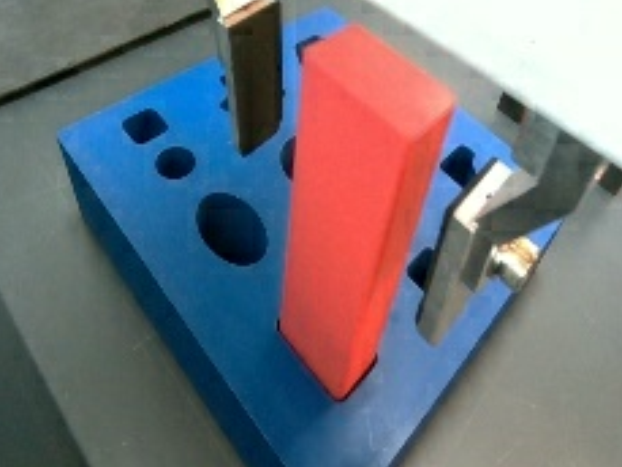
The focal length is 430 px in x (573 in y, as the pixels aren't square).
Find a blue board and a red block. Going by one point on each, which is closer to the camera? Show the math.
Blue board: at (142, 166), depth ~ 24.1 cm
Red block: at (373, 123), depth ~ 11.9 cm
Compare the depths: 11.9 < 24.1
Answer: red block
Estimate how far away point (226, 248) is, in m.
0.27
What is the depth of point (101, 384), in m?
0.23
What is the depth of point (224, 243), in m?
0.27
